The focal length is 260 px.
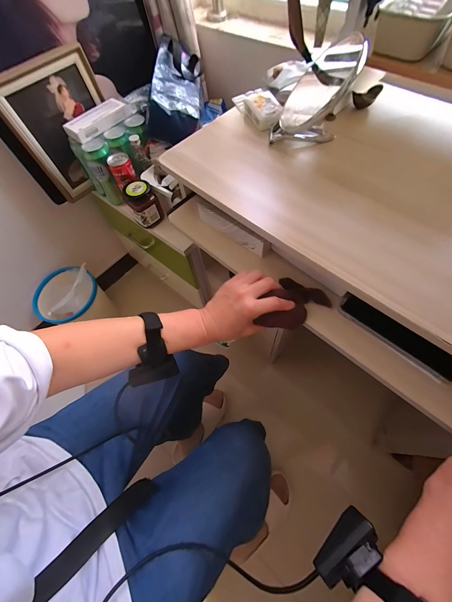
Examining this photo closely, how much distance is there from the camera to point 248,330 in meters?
0.387

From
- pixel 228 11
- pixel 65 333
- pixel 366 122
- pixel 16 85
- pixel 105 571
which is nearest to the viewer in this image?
pixel 65 333

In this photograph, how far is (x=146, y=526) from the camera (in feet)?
1.246

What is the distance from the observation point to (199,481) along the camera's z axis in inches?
16.76

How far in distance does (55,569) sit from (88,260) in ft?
3.151

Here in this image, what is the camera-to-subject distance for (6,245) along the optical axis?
824 millimetres

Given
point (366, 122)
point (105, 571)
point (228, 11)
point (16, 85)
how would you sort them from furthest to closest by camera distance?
1. point (228, 11)
2. point (16, 85)
3. point (366, 122)
4. point (105, 571)

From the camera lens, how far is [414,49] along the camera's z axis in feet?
1.294

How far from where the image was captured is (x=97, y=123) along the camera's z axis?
2.183 ft

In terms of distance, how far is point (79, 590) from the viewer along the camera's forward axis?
30.3cm

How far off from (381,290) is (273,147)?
1.090 feet

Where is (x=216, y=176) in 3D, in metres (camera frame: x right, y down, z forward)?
(-0.017, -0.225, 0.461)

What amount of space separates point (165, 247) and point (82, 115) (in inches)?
16.23

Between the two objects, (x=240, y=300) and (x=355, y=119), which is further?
(x=355, y=119)

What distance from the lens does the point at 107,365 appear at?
314mm

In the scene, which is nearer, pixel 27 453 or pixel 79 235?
pixel 27 453

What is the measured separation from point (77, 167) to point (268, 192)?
0.662m

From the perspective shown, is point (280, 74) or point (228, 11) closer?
point (280, 74)

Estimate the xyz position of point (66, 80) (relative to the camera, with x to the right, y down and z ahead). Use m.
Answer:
(-0.416, -0.577, 0.668)

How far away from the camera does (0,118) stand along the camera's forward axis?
2.073 feet

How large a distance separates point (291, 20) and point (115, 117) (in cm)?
48.5

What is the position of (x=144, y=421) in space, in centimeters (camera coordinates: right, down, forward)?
(-15.0, 22.3, 47.1)

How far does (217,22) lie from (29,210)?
85.0 cm
